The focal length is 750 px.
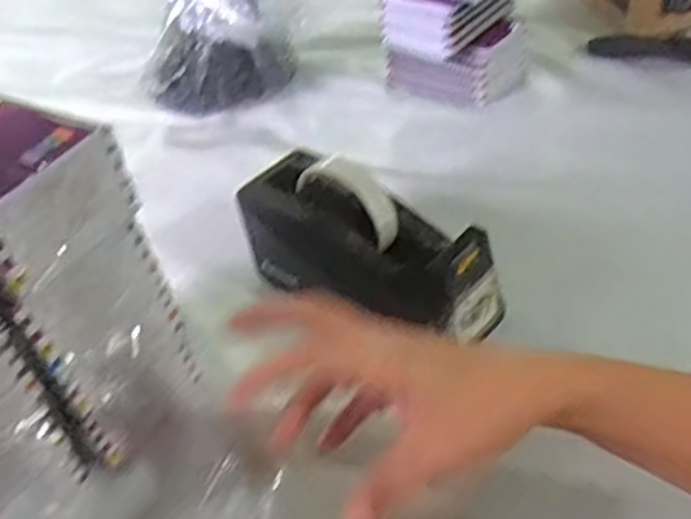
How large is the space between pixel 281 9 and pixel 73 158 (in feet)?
1.64

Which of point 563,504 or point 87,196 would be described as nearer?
point 87,196

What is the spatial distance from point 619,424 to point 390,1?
545 mm

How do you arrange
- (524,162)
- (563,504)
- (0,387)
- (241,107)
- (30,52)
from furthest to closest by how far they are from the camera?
(30,52), (241,107), (524,162), (563,504), (0,387)

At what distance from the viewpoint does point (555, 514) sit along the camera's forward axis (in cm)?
46.2

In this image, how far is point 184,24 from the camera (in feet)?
2.60

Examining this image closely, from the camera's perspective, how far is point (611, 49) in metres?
0.80

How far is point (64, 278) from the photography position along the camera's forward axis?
1.356 feet

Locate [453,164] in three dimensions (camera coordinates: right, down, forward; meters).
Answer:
(0.108, -0.095, 0.748)

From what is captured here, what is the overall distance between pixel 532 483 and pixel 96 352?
282mm

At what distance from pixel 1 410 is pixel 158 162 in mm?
431

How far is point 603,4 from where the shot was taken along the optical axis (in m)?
0.88

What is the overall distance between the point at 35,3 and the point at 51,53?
0.21 m

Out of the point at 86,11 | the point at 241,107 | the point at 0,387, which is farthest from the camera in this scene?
the point at 86,11

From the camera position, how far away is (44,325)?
41.1 centimetres

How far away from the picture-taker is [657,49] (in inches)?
30.61

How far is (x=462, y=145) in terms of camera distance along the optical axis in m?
0.75

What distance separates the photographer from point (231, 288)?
0.63m

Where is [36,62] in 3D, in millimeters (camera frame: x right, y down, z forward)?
(-443, -282, 1084)

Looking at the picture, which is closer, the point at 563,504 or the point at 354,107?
the point at 563,504

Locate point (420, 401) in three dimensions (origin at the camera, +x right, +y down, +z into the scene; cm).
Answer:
(3.3, 6.3, 33.0)

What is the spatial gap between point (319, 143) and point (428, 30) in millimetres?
157

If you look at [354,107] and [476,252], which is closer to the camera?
[476,252]
